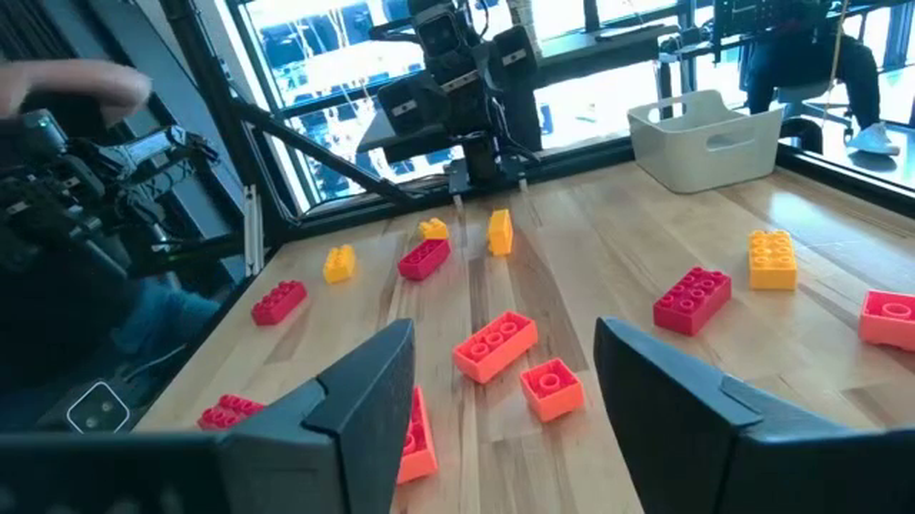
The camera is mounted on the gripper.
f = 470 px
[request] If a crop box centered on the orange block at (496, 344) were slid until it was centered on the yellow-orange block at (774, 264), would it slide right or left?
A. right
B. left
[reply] A
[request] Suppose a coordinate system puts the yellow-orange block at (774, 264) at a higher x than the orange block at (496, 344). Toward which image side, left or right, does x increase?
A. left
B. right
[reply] B
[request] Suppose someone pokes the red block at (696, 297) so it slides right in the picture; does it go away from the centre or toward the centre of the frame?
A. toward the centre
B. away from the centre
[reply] B
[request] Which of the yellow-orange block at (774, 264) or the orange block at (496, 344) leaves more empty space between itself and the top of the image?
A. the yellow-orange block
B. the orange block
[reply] B
